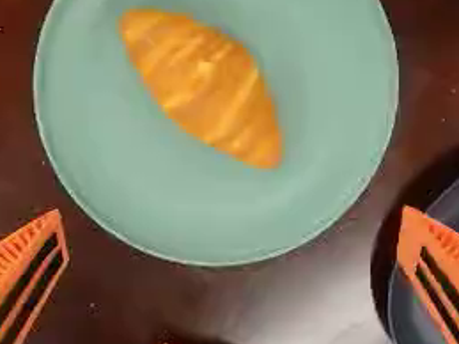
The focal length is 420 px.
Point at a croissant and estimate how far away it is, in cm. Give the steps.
Position in the image: (201, 75)
Edges: (119, 29), (279, 129)
Apparent span = sqrt((279 - 119)^2 + (129 - 29)^2) = 189 px
Real span: about 12.6 cm
Depth = focal length * real span / apparent span = 420 * 12.6 / 189 = 28.0 cm
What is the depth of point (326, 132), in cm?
32.6
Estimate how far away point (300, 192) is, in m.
0.335
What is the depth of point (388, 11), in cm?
31.3
